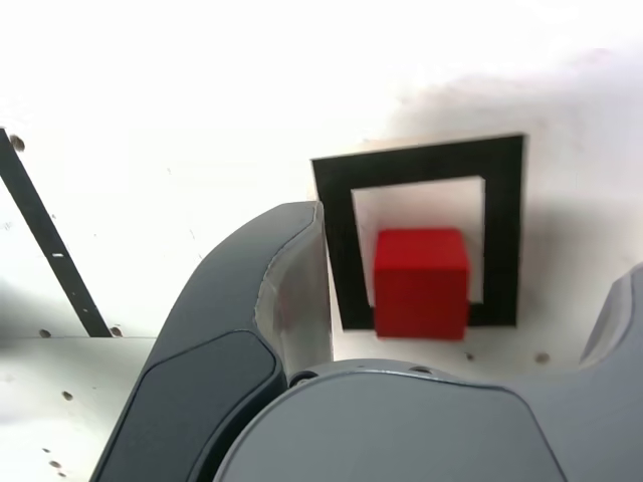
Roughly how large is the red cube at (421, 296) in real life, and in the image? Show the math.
Actual span ≈ 5.2 cm
Edges: (421, 229), (421, 337)
Span in the image = 337 - 229 = 108 px
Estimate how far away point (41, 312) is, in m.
0.28
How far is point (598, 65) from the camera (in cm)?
15.4
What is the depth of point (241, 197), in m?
0.21
